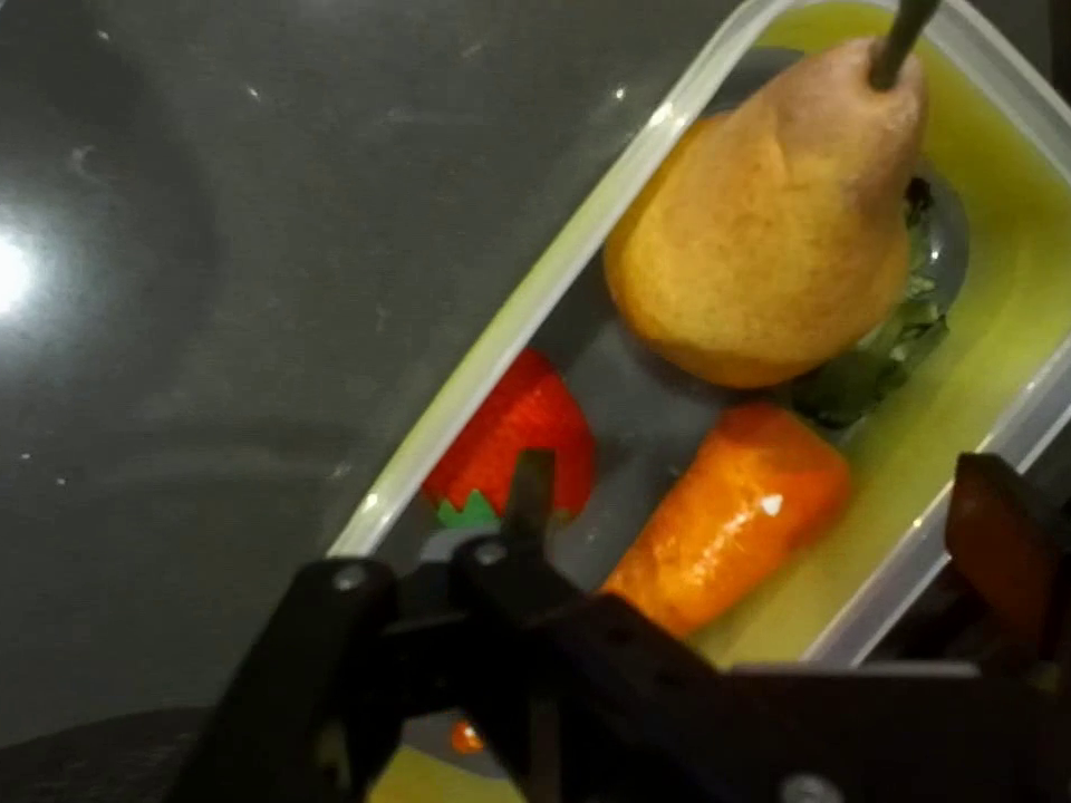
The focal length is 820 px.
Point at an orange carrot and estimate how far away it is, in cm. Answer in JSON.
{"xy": [736, 501], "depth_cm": 20.9}
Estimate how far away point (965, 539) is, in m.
0.157
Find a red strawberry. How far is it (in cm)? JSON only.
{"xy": [531, 425], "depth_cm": 21.5}
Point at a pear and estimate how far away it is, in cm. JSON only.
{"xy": [775, 233], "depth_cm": 15.7}
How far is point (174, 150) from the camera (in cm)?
20.4
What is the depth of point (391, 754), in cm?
11.1
